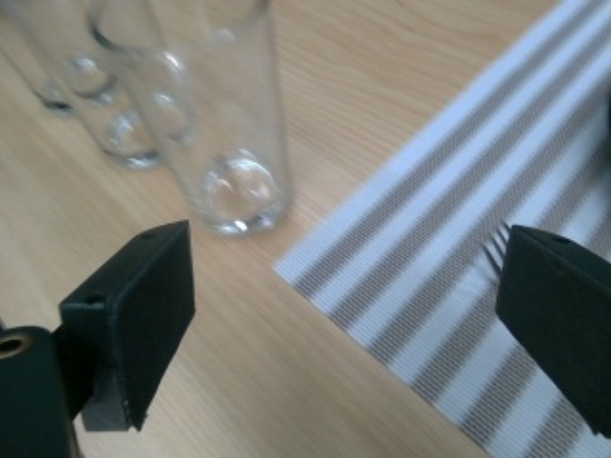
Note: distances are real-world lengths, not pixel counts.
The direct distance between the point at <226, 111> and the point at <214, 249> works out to 8.5 centimetres.
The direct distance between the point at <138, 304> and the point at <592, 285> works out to 7.9 centimetres.
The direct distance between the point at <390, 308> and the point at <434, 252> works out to 3.7 centimetres.
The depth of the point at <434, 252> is 20.3 centimetres.
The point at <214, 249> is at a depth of 21.5 centimetres.
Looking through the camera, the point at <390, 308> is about 18.9 centimetres away.
